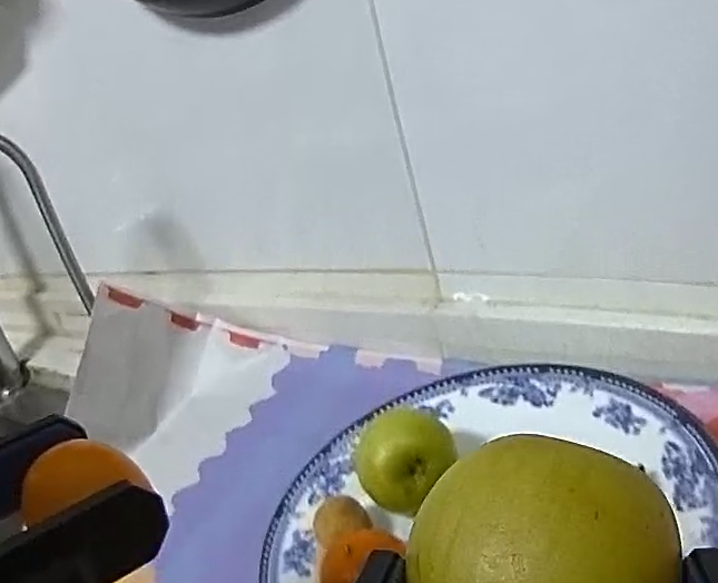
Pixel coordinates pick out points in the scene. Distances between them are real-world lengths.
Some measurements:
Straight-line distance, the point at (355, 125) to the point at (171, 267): 234 millimeters.
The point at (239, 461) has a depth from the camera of 402 millimeters.
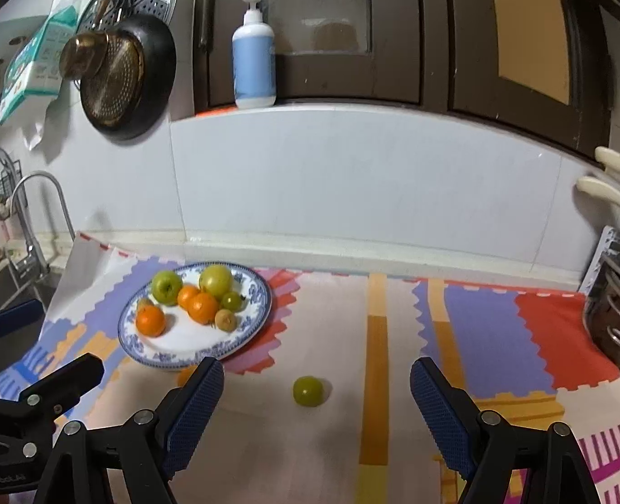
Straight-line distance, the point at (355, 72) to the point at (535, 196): 316 millimeters.
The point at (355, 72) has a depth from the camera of 347 millimeters.
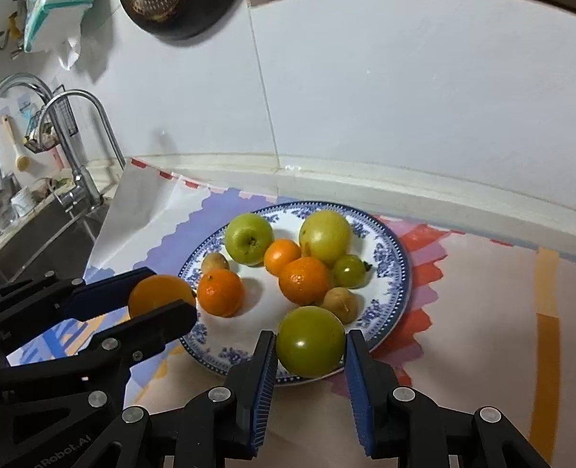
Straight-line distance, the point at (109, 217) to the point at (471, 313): 465 millimeters.
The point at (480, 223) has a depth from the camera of 244 millimeters.
